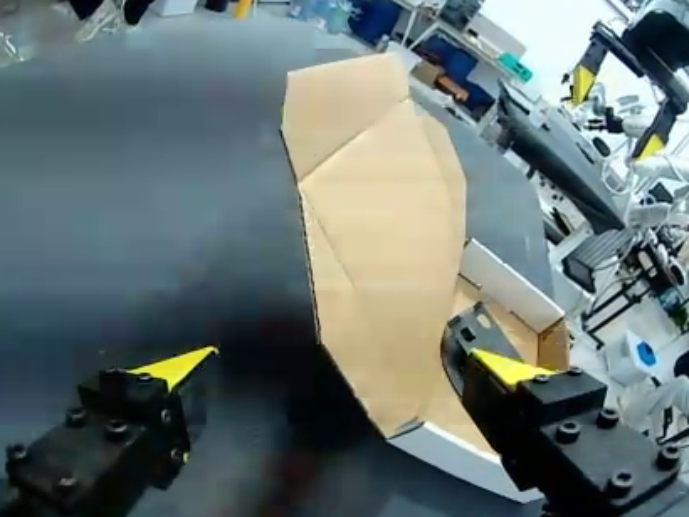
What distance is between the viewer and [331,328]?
0.117 meters

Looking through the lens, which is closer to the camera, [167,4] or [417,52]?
[167,4]

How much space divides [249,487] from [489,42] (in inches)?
193.76

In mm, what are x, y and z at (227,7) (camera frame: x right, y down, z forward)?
(-1180, -2480, 2750)

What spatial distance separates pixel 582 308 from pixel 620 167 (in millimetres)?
2707

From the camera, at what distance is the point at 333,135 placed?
141mm

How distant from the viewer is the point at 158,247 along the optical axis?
20.8 cm

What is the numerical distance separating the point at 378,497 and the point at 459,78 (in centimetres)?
458.9

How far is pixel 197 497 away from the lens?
134mm

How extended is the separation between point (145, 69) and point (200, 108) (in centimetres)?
9.8

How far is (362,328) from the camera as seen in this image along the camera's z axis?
0.134m

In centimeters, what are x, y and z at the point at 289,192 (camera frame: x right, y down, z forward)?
(-4.7, -5.7, 30.0)

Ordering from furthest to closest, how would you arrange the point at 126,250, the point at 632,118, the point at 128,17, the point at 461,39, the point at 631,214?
the point at 461,39 > the point at 631,214 > the point at 128,17 > the point at 632,118 > the point at 126,250

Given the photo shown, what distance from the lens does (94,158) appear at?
8.61 inches

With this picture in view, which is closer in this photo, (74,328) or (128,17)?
(74,328)

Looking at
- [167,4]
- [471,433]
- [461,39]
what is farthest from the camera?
[461,39]

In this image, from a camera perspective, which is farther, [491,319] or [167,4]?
[167,4]

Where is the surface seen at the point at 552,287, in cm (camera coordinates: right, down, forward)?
(28.7, 4.6, 43.2)

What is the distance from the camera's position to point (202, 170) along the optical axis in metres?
0.266

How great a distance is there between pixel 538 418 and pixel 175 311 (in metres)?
0.189

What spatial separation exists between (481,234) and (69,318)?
16.46 inches

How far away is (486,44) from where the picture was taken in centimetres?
364.6

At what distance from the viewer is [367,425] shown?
202 millimetres
